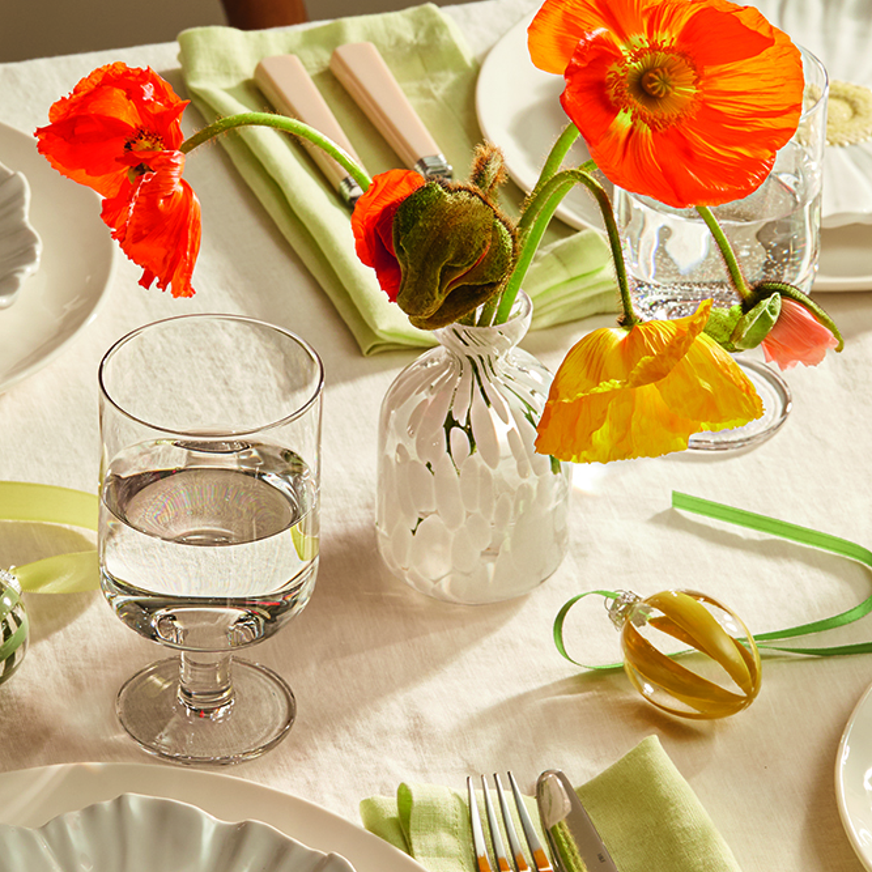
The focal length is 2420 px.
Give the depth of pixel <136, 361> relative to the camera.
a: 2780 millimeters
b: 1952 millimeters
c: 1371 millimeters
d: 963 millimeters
d
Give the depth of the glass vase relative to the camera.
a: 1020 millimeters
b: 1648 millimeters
a
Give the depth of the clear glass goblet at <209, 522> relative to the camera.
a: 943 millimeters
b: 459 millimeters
a
